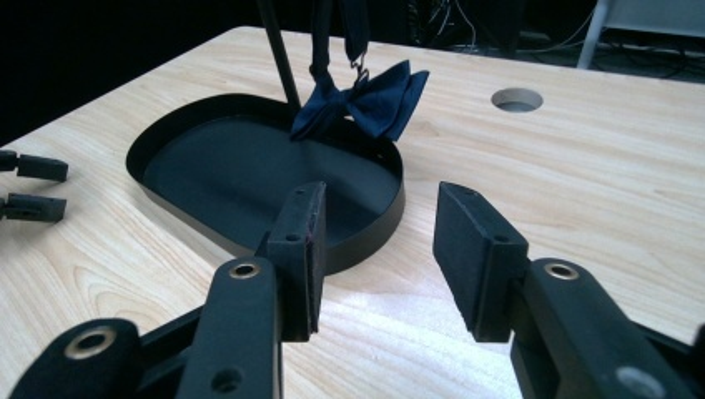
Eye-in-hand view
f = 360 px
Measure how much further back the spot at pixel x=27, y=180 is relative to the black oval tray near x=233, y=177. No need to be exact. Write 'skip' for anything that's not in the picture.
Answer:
57 mm
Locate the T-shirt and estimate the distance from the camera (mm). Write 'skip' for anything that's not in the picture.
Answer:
skip
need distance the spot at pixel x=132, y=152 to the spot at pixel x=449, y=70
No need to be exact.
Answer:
364 mm
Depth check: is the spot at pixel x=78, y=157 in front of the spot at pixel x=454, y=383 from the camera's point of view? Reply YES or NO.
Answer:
NO
